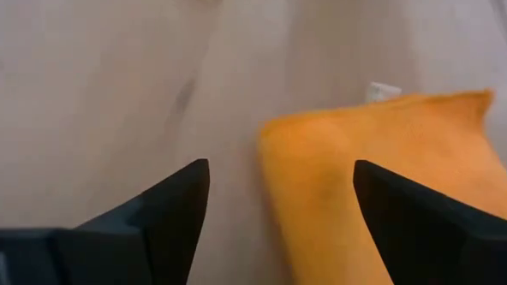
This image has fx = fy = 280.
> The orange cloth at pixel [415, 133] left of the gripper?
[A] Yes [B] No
[B]
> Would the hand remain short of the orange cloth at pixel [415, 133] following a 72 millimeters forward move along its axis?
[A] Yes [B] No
[B]
